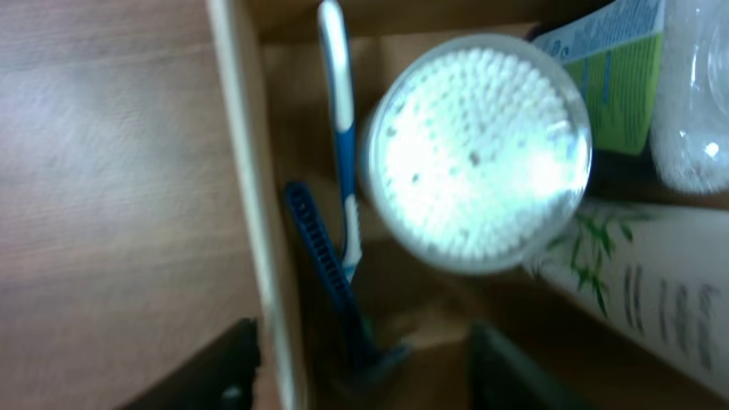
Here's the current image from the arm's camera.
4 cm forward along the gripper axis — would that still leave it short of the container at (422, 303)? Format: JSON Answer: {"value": true}
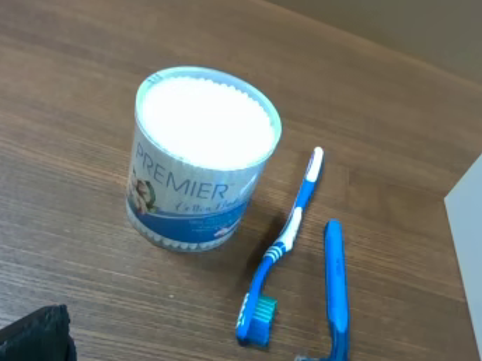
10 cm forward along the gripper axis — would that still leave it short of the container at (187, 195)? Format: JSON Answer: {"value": true}
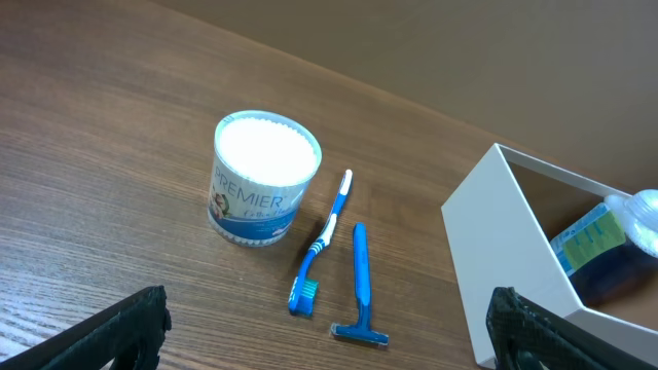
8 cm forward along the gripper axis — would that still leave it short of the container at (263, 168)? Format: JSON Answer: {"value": true}
